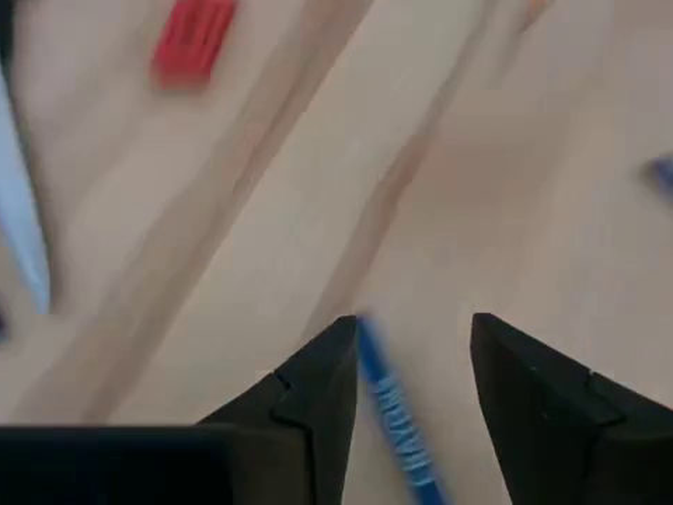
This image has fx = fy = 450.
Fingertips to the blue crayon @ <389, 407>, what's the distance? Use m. 0.038 metres.
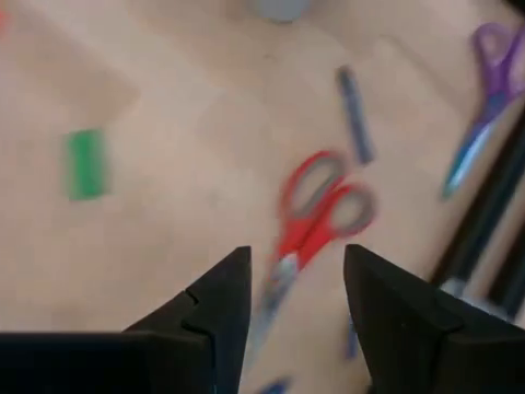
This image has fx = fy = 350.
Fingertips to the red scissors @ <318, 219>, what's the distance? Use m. 0.183 metres.
